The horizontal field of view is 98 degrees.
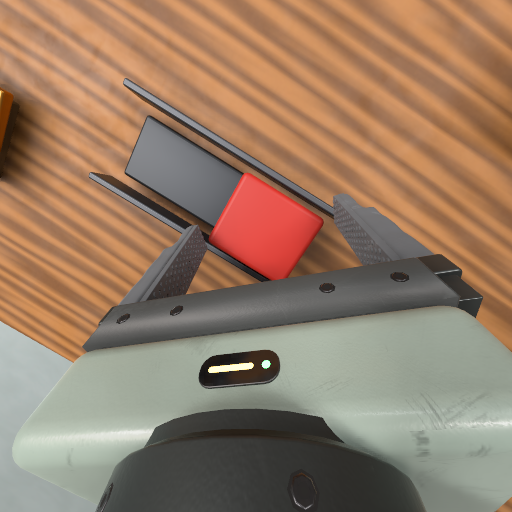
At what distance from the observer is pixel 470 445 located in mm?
35

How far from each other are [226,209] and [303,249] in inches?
2.92

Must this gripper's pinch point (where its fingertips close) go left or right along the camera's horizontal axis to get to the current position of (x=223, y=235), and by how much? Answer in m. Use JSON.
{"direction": "left", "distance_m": 0.036}

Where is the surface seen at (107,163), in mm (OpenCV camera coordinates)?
(-183, -114, 271)

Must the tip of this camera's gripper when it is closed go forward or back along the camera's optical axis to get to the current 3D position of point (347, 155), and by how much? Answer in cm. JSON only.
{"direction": "forward", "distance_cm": 6.1}

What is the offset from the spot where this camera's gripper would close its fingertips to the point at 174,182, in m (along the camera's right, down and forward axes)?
(-0.098, -0.055, 0.060)

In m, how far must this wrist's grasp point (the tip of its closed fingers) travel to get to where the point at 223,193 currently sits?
0.084

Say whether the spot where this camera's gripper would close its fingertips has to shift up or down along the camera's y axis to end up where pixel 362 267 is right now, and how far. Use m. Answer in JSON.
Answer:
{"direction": "down", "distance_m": 0.030}

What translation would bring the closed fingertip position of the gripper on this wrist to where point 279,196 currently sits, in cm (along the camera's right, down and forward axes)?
(1.1, -2.2, -0.2)

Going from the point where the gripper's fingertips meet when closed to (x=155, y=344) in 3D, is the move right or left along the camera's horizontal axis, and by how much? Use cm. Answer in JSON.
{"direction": "left", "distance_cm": 3.7}

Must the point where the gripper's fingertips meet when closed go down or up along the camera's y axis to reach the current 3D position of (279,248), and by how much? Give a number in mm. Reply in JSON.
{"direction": "down", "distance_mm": 20}

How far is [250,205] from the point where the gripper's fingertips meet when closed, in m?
0.020

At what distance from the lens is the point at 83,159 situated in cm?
27.3

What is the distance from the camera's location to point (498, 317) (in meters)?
0.267

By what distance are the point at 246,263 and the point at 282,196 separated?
0.214 feet

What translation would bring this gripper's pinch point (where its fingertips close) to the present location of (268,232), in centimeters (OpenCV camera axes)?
(0.3, 0.7, 0.4)

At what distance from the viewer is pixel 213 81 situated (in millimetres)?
241

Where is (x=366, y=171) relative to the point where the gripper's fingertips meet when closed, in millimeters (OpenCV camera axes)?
(116, -68, 63)

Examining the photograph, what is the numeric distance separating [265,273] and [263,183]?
7.7 centimetres

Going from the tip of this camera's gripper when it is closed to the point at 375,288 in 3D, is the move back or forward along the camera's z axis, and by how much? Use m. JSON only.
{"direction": "back", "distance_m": 0.121}
